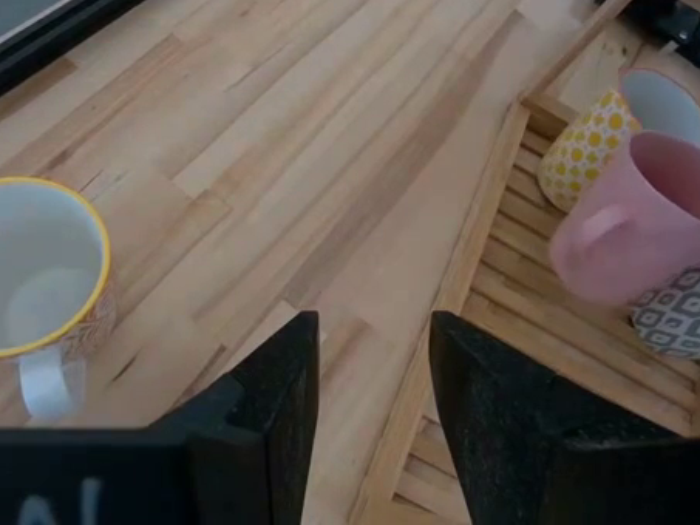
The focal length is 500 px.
Query: If the gripper pulled the pink mug at (637, 232) sideways toward itself, which way would the pink mug at (637, 232) slide, left or right, from the camera's view? Return JSON.
Result: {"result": "left"}
Query: If the robot turned its wrist camera as little as possible so that the yellow-dotted mug at (651, 105) ended up dead centre, would it turn right or left? Return JSON.
Result: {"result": "right"}
Query: If a pan meant to centre the pink mug at (637, 232) went the wrong way, which edge of the view would the pink mug at (637, 232) drift toward, left or right? Return JSON.
Result: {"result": "right"}
Query: With y growing downward, would a filter keeping objects whose y is greater than the y of the yellow-dotted mug at (651, 105) keep the pink mug at (637, 232)? Return JSON.
Result: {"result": "yes"}
